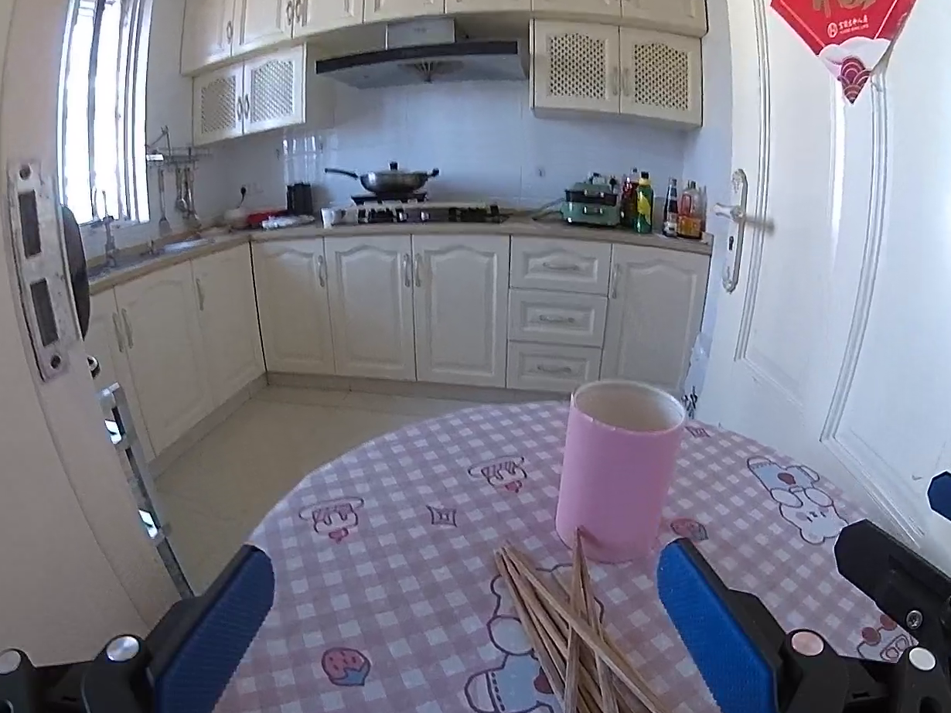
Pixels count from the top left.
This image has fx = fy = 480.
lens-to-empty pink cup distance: 11.2 inches
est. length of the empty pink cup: 5.3 inches
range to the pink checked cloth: 9.3 inches
